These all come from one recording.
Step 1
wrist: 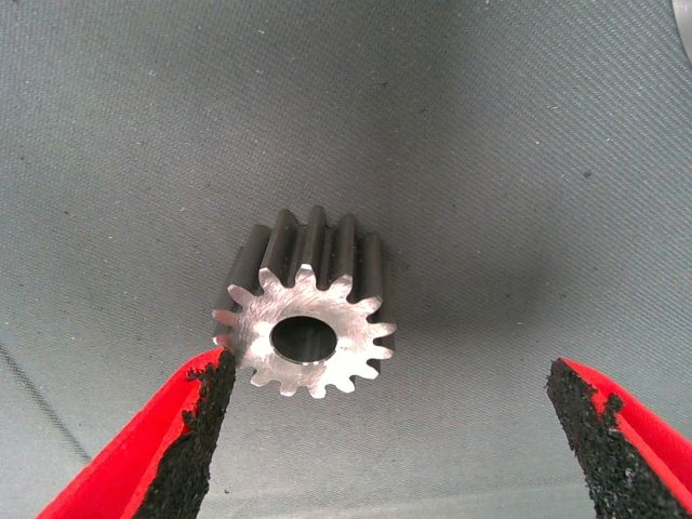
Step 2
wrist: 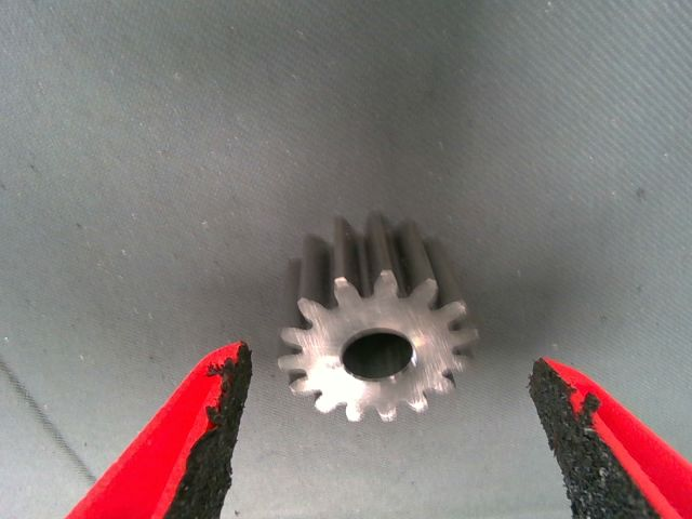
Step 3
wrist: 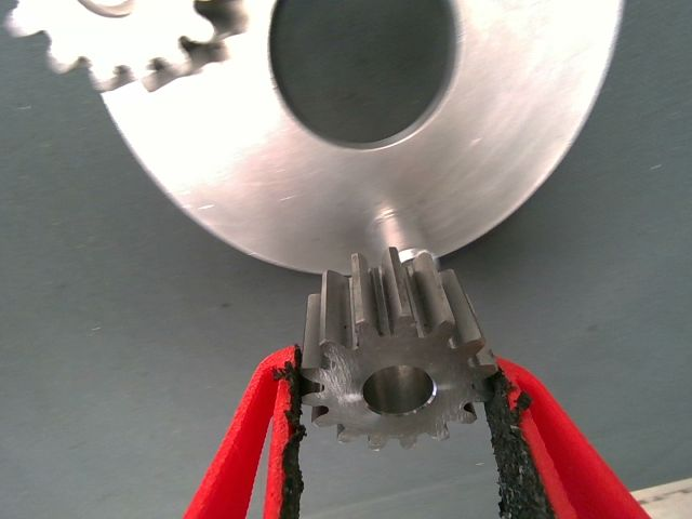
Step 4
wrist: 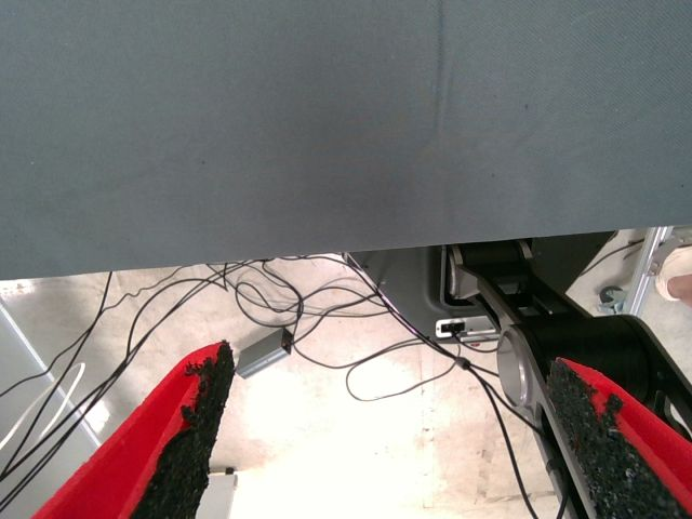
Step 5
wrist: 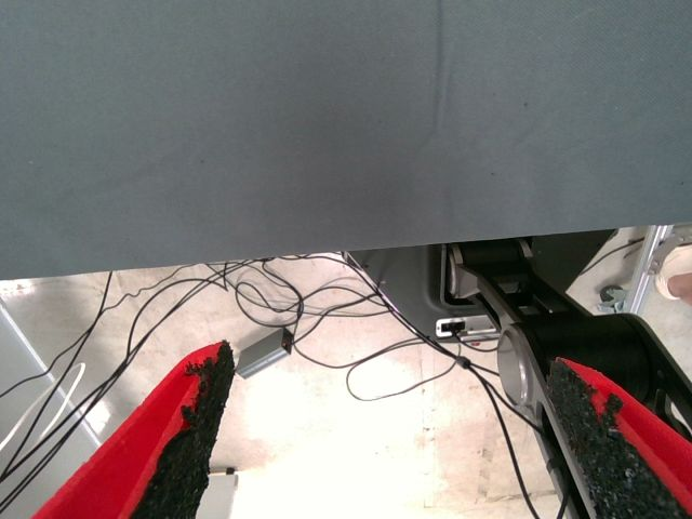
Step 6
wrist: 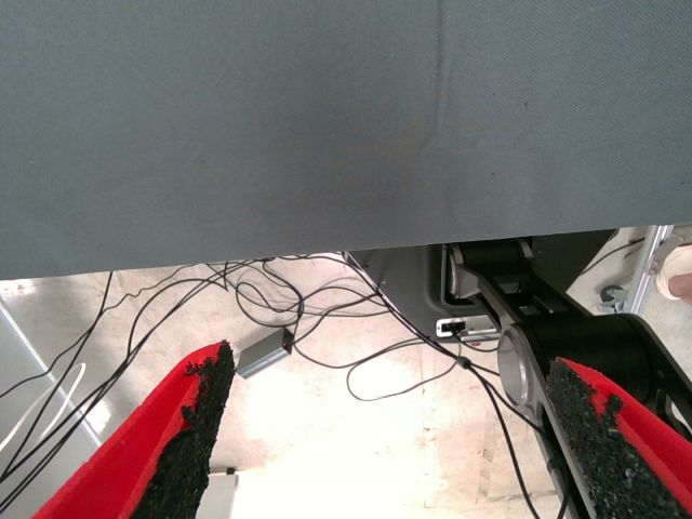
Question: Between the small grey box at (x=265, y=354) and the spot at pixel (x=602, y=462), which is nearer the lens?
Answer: The spot at pixel (x=602, y=462)

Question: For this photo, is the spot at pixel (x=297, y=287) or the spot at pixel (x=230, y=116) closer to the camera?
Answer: The spot at pixel (x=230, y=116)

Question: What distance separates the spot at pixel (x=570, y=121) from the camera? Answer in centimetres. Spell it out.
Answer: Twenty-two centimetres

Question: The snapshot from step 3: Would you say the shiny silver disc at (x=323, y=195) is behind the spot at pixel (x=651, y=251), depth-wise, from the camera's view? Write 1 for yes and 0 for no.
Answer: 0

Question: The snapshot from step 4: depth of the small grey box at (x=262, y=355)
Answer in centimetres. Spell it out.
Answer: One hundred forty-two centimetres

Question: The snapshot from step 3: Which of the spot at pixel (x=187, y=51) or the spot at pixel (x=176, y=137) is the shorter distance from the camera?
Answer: The spot at pixel (x=187, y=51)

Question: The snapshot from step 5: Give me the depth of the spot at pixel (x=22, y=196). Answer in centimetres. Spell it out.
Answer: Twenty-three centimetres

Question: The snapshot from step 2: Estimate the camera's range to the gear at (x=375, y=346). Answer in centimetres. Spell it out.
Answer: Nine centimetres

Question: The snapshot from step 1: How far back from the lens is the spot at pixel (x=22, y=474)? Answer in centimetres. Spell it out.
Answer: Sixteen centimetres

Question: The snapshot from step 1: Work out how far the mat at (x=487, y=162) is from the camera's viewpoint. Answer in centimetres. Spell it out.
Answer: Ten centimetres

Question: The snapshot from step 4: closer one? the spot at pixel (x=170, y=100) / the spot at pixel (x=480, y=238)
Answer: The spot at pixel (x=170, y=100)

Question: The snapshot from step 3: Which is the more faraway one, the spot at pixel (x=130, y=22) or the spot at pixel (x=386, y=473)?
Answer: The spot at pixel (x=386, y=473)

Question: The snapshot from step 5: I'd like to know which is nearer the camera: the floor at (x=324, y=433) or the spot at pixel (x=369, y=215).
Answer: The spot at pixel (x=369, y=215)

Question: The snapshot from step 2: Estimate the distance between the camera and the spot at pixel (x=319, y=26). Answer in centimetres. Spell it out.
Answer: Seven centimetres

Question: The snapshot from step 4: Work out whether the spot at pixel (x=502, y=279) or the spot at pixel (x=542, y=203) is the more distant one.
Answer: The spot at pixel (x=502, y=279)

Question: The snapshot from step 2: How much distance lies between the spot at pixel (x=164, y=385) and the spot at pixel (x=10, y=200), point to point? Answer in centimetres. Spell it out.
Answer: Six centimetres

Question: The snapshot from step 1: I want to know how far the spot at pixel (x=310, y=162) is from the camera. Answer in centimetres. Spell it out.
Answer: Ten centimetres

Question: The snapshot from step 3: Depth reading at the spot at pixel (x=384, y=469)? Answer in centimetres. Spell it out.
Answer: Twenty-two centimetres

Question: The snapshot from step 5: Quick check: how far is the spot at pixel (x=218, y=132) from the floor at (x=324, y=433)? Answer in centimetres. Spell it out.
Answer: One hundred seventy-two centimetres

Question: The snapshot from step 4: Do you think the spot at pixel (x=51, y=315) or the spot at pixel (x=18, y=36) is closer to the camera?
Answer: The spot at pixel (x=18, y=36)

